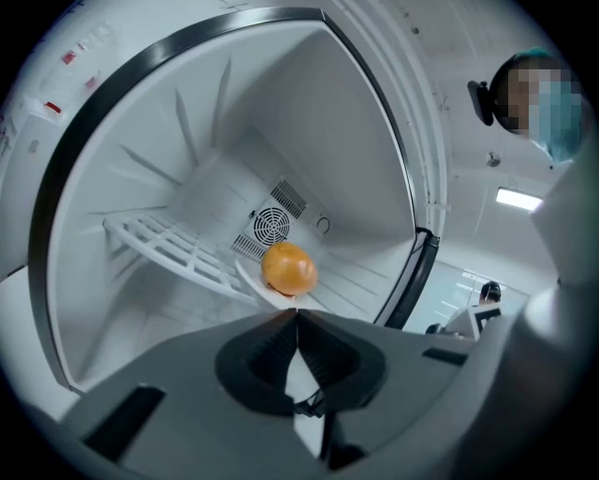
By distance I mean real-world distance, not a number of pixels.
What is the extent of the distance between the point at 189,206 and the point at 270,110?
0.205 m

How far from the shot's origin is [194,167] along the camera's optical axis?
0.545 feet

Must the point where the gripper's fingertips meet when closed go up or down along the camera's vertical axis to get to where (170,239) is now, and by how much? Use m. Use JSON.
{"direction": "up", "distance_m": 0.054}

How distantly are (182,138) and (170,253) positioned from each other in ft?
0.316

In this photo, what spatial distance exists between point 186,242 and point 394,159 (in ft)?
0.875

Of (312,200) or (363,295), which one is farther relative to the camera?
(312,200)

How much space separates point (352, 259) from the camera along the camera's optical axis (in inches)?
12.68

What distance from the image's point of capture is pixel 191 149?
0.379 feet

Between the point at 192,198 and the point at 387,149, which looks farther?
the point at 192,198

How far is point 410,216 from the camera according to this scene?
0.691 feet

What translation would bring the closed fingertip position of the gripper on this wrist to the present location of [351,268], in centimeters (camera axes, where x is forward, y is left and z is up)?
(20.2, -11.4, -1.2)

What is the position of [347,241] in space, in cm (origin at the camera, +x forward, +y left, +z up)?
(35.6, -12.8, -0.3)

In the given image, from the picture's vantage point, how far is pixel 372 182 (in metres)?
0.205

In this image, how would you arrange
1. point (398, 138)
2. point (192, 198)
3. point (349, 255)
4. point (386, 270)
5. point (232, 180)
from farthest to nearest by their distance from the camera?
point (349, 255), point (386, 270), point (232, 180), point (192, 198), point (398, 138)

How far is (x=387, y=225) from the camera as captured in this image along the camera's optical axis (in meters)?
0.270

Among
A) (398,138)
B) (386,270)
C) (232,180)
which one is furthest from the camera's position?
(386,270)

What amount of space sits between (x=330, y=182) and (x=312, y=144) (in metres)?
0.084

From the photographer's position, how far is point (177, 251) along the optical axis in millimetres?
96

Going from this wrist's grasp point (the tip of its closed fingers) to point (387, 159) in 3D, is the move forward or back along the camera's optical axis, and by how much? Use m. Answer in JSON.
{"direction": "forward", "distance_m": 0.044}

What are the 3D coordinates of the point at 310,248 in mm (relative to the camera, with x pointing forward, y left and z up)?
(369, -31, -23)

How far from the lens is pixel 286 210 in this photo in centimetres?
30.5

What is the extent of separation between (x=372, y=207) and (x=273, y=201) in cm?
20.0

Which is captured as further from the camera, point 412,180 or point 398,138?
point 412,180

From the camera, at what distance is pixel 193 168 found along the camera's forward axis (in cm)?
16.6

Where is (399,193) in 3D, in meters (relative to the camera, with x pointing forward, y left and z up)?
(0.188, -0.158, 0.073)

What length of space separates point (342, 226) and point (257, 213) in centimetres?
23.4

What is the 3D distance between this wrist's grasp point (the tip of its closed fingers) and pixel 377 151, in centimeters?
19.9
